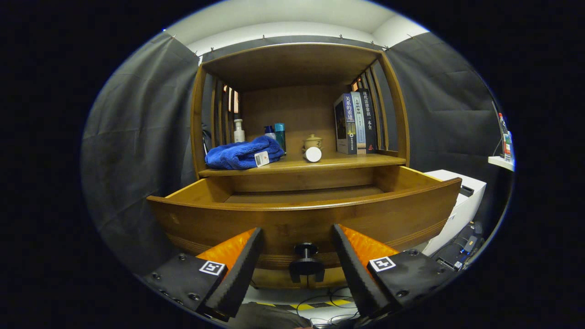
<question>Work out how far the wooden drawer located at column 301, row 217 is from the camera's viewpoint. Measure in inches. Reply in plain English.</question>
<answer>Close to 5.9 in.</answer>
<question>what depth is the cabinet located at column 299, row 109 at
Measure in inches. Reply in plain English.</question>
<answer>I'd estimate 25.9 in.</answer>
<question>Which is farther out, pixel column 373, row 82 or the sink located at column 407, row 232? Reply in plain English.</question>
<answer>There isn't a sink in this view.</answer>
